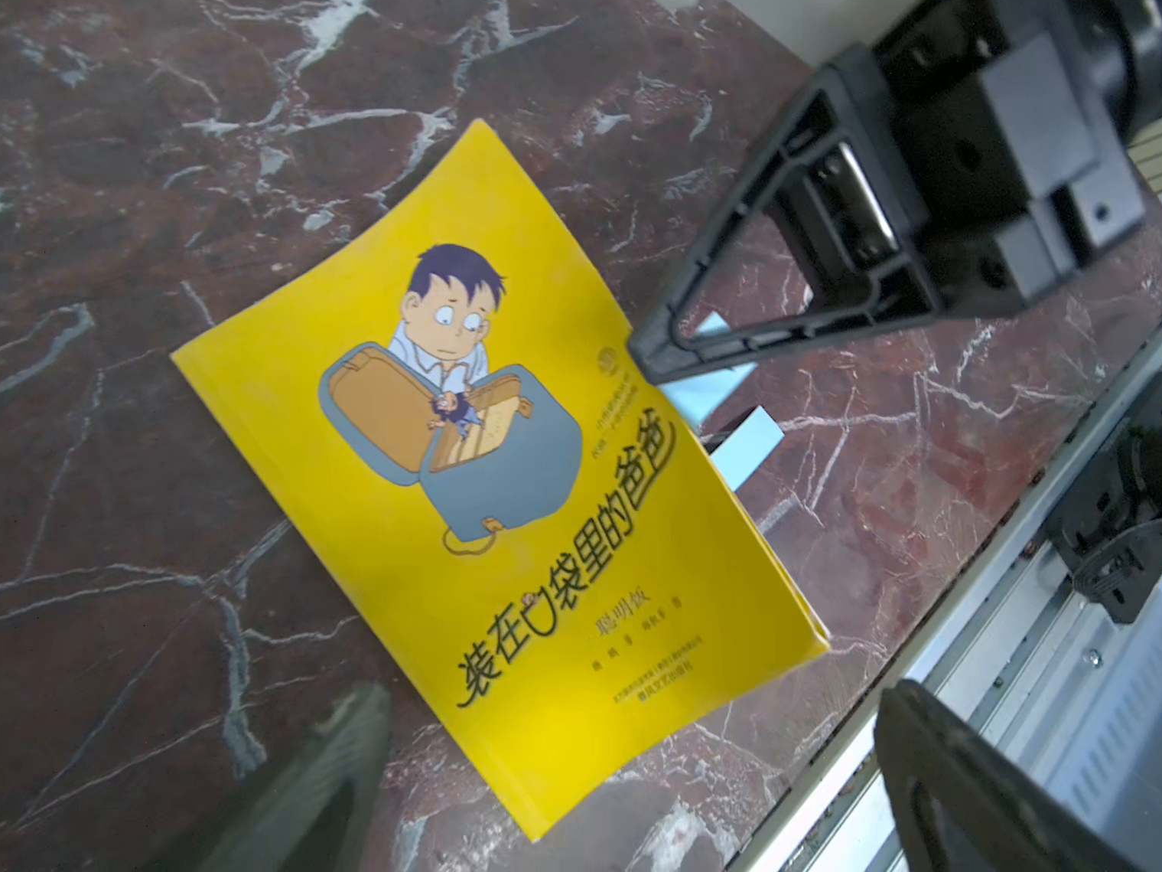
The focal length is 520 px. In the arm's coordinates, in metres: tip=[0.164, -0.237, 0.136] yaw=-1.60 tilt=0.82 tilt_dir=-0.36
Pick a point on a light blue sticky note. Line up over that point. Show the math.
Light blue sticky note: pixel (750, 446)
Going straight down, the gripper lands at: (540, 642)
Offset right in the image: about 0.107 m
Offset up in the image: about 0.081 m
Image right, in the arm's axes = (cos(yaw), sin(yaw)) = (cos(-1.60), sin(-1.60)) = (-0.029, -1.000)
Image up, in the arm's axes = (-sin(yaw), cos(yaw)) = (1.000, -0.029)
Move = offset right * image right + offset up * image up = 0.107 * (-0.029, -1.000) + 0.081 * (1.000, -0.029) = (0.078, -0.109) m
Goal = tip + move = (0.164, -0.237) + (0.078, -0.109) = (0.242, -0.346) m
Length of the move = sqrt(0.078^2 + (-0.109)^2) = 0.134 m
Lined up already (within 0.02 m)? 0.134 >= 0.02, so no
